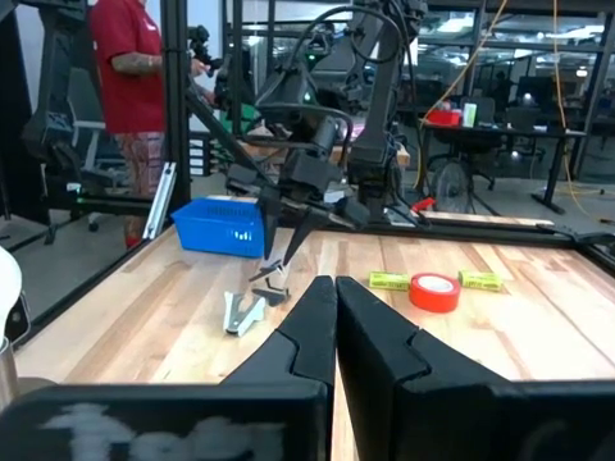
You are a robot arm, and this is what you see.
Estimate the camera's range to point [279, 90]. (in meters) Approximately 0.48 m.
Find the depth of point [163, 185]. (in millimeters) Approximately 745 mm.
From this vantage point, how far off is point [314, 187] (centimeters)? Approximately 48 cm.
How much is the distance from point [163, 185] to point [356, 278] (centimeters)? Approximately 39 cm.
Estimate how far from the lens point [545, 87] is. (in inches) Approximately 140 in.
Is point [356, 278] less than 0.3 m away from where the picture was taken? No.
